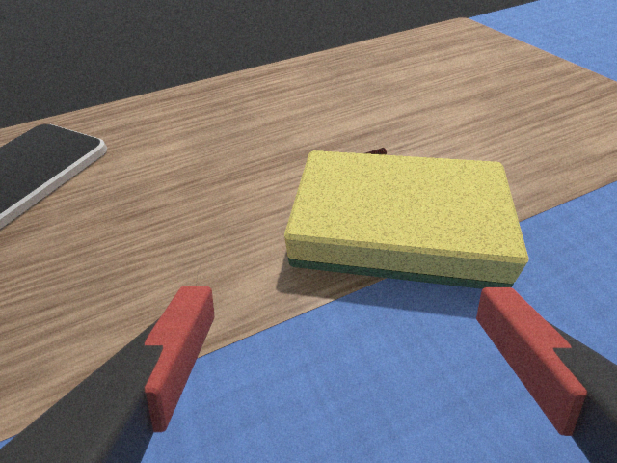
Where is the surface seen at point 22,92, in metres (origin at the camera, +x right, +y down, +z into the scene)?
(-1.387, -0.676, 1.758)

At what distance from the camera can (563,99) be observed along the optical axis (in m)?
0.288

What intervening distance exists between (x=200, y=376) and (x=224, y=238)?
0.258ft

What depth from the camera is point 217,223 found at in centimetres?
21.8

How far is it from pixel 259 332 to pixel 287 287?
0.027m

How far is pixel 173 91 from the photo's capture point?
33.8 centimetres

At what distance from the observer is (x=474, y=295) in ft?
0.576

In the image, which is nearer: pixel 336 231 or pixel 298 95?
pixel 336 231

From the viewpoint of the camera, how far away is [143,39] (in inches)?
84.46

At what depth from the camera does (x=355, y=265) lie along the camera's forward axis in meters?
0.181

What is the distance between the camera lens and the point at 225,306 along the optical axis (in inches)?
7.05

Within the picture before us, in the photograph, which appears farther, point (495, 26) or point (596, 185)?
point (495, 26)

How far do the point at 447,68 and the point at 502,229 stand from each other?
22.7 cm

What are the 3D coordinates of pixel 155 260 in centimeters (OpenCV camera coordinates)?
(-8.5, 1.6, 20.1)

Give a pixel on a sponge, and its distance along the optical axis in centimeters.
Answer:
[407, 220], 17.6 centimeters

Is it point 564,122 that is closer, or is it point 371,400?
point 371,400

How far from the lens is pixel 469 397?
145mm

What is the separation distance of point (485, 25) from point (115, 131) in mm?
397
